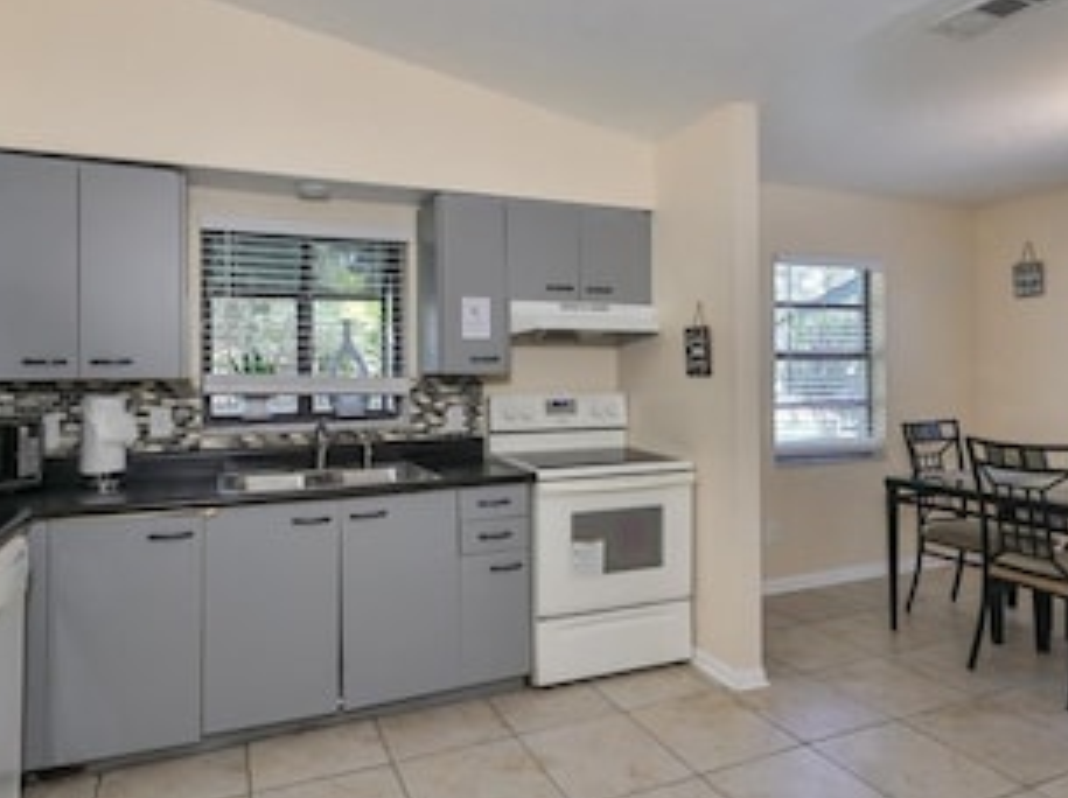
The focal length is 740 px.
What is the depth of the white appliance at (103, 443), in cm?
267.2
